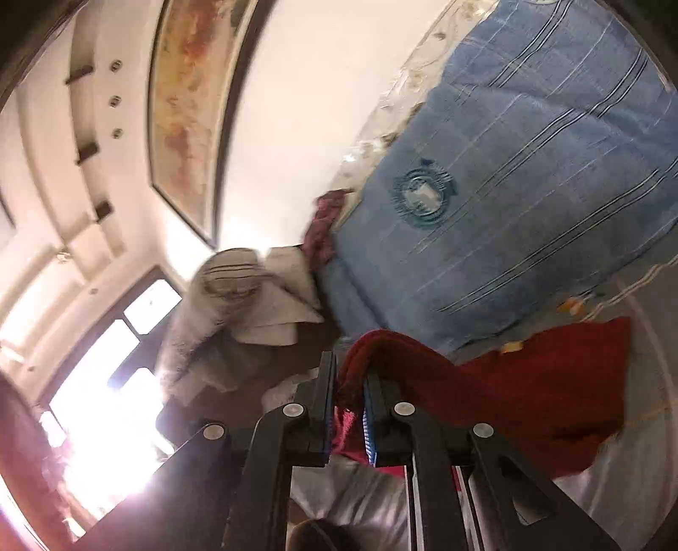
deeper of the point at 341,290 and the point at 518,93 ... The point at 341,290.
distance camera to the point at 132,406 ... 1721 mm.
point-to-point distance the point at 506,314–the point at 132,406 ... 2888 mm.
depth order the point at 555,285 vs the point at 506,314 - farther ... The point at 506,314.
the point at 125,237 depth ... 2384 mm.
